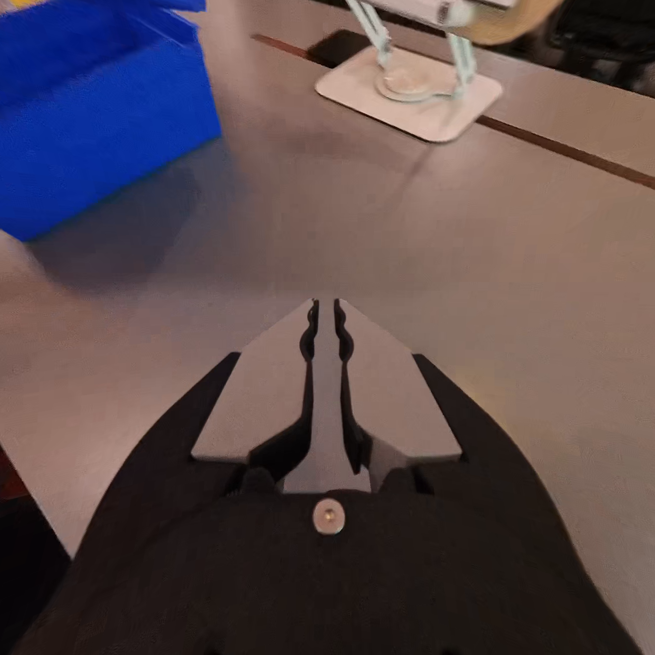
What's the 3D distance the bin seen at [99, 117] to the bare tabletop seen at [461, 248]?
~39.3 cm
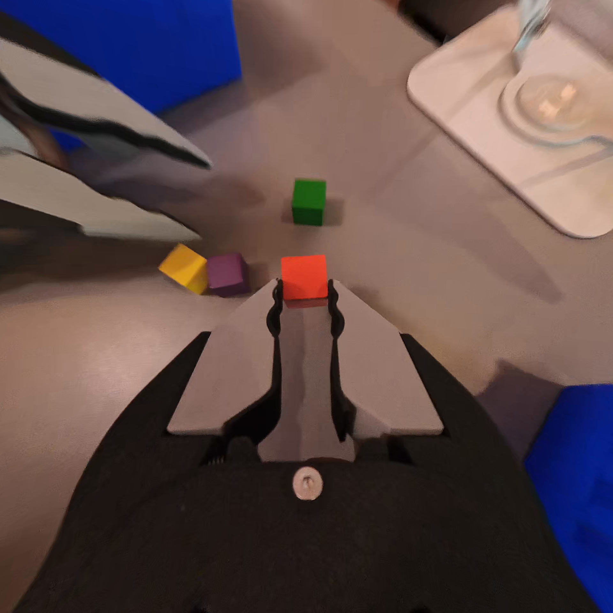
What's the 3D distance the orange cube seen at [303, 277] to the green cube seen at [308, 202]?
~8.5 cm
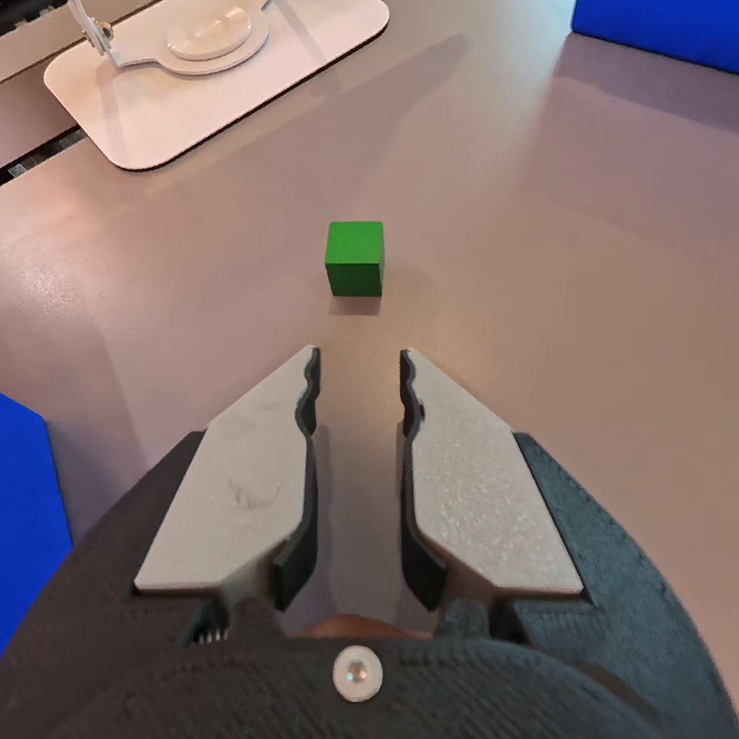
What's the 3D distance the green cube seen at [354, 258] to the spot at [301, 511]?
~13.6 cm
